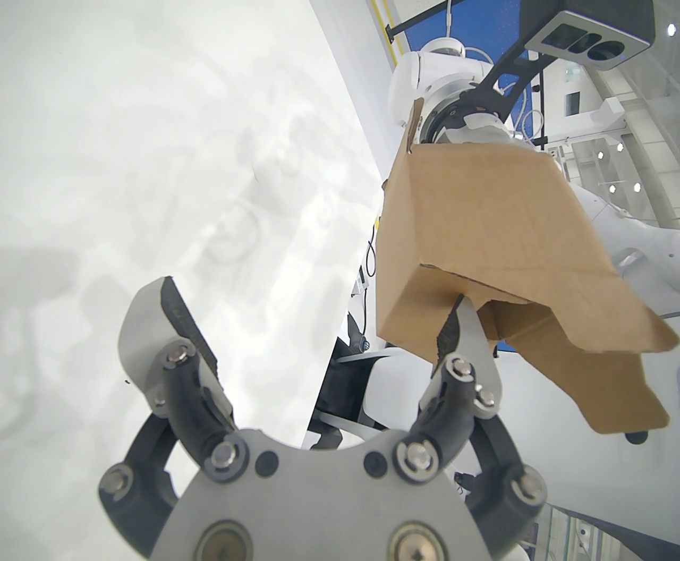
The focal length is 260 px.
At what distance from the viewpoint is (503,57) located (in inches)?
6.57

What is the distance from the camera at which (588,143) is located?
3.807 m

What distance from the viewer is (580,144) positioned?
3868 mm

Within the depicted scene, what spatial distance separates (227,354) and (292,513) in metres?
0.268

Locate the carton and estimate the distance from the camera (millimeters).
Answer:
(478, 223), 107 millimeters

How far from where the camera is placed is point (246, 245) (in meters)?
0.315

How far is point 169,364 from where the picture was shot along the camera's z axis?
3.09 inches

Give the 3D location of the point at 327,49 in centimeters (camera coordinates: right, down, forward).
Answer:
(0.4, -44.0, 45.4)

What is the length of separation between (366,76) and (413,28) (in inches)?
34.52

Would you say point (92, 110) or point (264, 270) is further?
point (264, 270)

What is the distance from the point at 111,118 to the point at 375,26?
2868 mm

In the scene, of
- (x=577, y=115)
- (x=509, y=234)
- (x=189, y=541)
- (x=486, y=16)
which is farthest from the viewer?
(x=577, y=115)

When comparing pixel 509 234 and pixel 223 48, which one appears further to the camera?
pixel 223 48

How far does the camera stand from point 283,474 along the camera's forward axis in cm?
5.3

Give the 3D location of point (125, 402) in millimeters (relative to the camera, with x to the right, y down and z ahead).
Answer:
(-169, 100, 206)

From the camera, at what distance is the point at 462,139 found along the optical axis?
0.591 feet

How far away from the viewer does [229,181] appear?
11.56 inches
